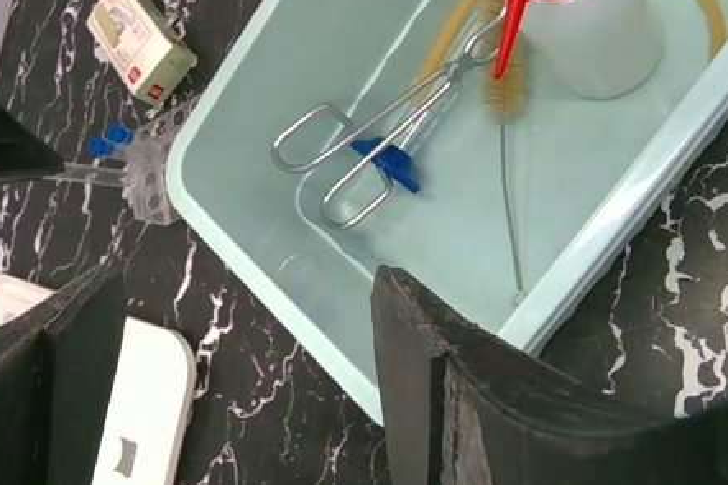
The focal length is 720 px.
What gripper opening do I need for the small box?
60 mm or so.
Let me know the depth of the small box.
I'd say 597 mm.
